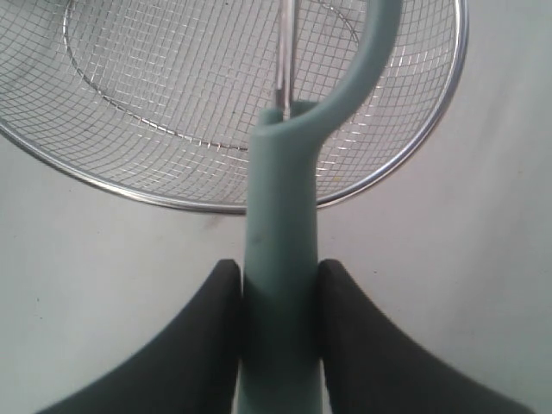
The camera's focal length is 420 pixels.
how far away is the spot at column 201, row 117 from the camera in this shot
(in centimeters) Round it. Write numbers in words.

Twenty-nine centimetres

What's the depth to the spot at column 448, row 348? (in centimeters) Round it. Write numbers in words.

Twenty-five centimetres

How far apart, point to point, are the spot at column 59, row 366 and the spot at column 201, row 117? (in centimeters) Round it. Write numbers in words.

Nineteen centimetres

Looking at this photo, is the spot at column 118, row 53 farther from the camera than the spot at column 464, row 225? Write 1 for yes and 0 for no.

1

how far apart the spot at column 259, row 222 and the spot at column 464, row 225
(in centimeters) Round it. Write numbers in words.

Nineteen centimetres

